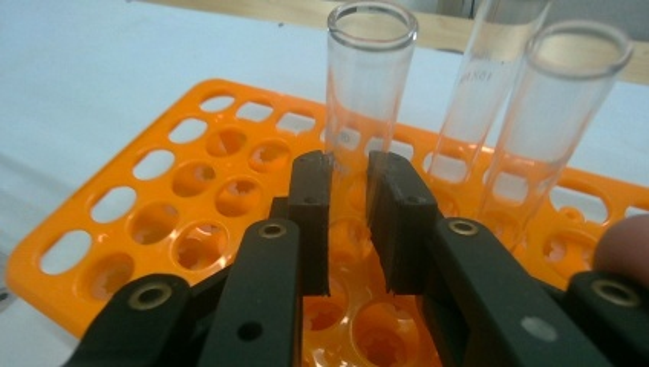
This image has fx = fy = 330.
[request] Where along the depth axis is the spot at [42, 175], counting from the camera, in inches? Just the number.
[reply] 8
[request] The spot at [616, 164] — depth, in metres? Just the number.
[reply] 0.18
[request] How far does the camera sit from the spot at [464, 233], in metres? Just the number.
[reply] 0.07
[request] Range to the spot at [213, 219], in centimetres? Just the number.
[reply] 12
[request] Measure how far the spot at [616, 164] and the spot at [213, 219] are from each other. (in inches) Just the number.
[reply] 8
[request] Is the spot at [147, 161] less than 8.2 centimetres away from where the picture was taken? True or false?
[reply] False.
